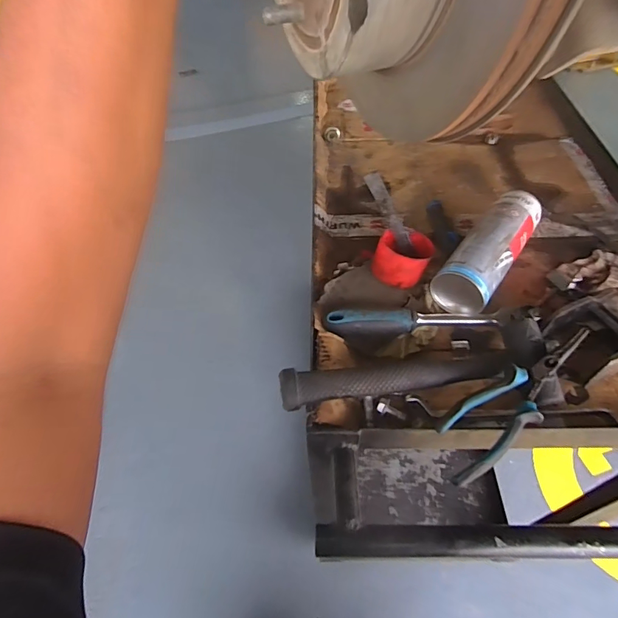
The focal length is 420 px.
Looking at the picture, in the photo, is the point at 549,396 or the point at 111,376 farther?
the point at 111,376

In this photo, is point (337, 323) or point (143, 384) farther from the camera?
point (143, 384)

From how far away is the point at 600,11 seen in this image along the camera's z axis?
40.0cm

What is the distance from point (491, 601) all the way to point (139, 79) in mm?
1258

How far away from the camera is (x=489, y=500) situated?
107.9 centimetres

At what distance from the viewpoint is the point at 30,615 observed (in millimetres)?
176

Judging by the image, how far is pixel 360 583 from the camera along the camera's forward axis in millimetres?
1024

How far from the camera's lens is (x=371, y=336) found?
0.473 metres

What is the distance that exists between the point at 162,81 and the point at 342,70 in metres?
0.133

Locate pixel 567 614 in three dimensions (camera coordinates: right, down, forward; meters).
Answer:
(0.595, 0.701, 0.972)

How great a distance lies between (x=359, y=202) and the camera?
64.9 centimetres

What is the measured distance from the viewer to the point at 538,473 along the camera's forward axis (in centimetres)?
121.0

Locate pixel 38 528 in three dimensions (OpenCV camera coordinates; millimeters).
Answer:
(-117, 95, 182)

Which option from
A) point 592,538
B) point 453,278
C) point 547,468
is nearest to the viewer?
point 592,538

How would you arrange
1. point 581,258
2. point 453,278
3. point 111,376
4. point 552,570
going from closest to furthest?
point 453,278
point 581,258
point 552,570
point 111,376

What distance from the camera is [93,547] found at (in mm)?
1096

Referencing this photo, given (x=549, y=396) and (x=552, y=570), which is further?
(x=552, y=570)

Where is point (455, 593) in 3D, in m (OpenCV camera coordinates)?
(0.354, 0.686, 1.018)

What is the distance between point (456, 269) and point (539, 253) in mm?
183

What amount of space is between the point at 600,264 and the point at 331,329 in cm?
36.4

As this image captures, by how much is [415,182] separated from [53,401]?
0.611 m

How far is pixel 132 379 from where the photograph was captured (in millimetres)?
1388

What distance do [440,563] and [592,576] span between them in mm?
338
